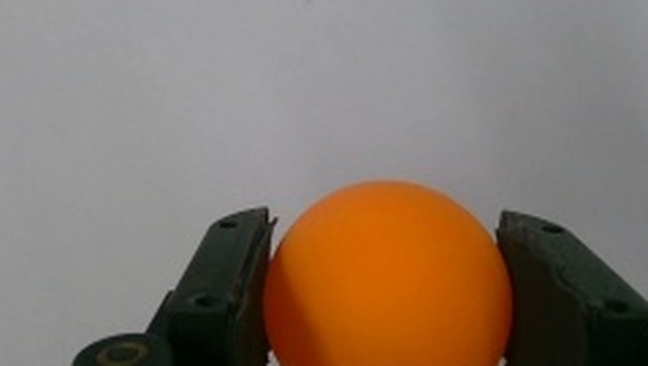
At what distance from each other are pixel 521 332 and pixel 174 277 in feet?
0.336

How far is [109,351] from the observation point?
2.62 inches

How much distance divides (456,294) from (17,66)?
0.158 m

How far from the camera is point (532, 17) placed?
0.173 meters

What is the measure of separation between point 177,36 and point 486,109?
0.092m

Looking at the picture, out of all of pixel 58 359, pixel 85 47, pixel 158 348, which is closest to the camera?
pixel 158 348

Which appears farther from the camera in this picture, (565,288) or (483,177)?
(483,177)

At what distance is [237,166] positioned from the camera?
166 mm

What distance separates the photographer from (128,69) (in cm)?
17.4

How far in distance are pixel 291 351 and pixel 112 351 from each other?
0.87 inches

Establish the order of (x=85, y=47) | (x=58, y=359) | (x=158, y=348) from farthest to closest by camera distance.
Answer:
(x=85, y=47), (x=58, y=359), (x=158, y=348)

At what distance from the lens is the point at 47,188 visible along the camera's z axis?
0.166 metres

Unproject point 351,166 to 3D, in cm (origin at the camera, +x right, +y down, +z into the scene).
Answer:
(0.8, -0.4, 16.4)

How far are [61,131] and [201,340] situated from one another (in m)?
0.124

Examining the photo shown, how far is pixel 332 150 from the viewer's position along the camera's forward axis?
0.166 metres

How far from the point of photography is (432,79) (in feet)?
0.556

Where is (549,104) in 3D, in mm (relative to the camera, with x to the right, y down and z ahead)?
(63, -22, 166)

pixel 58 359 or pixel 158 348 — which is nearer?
pixel 158 348

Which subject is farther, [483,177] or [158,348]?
[483,177]

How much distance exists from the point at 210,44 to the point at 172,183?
0.140ft

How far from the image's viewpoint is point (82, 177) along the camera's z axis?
16.7 centimetres

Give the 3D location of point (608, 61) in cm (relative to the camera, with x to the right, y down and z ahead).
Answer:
(8.1, -3.5, 16.9)

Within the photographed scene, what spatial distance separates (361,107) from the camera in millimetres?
168
